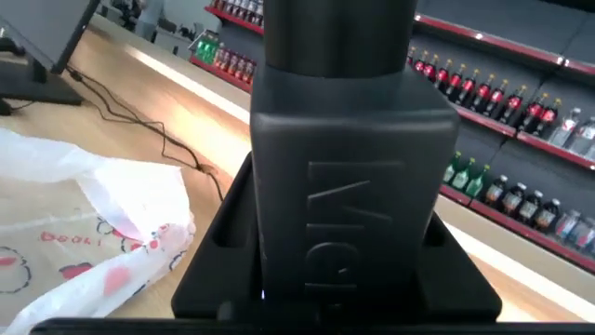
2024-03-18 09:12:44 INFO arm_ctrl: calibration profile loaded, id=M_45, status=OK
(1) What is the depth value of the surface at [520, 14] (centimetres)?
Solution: roughly 181.9 centimetres
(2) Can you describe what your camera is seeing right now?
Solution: A black gripper part fills the middle of the view above a light wooden surface with a crumpled printed plastic bag and a monitor, and dark shelves lined with bottles stand behind it.
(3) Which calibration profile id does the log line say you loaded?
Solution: The loaded calibration profile id is M_45.
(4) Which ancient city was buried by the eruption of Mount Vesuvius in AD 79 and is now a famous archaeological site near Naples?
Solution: The city was Pompeii.
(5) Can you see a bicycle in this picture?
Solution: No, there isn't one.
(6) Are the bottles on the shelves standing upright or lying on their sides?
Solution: Standing upright
